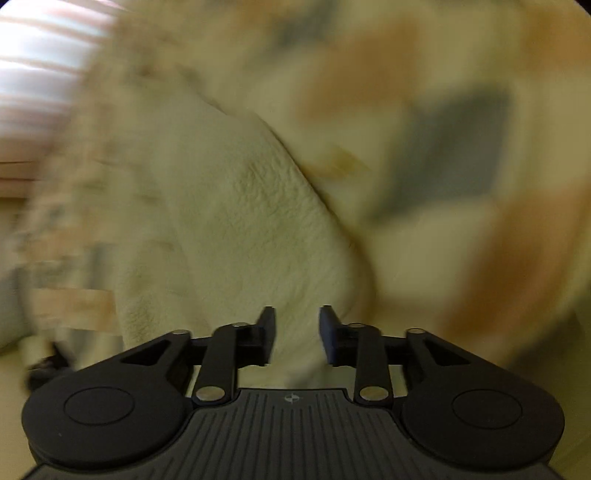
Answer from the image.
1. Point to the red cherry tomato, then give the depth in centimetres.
Red cherry tomato not visible
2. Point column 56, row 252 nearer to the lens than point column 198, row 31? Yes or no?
No
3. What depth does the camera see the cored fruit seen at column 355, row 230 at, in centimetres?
Cored fruit not found
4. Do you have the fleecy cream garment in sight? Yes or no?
Yes
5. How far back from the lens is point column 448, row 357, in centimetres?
7
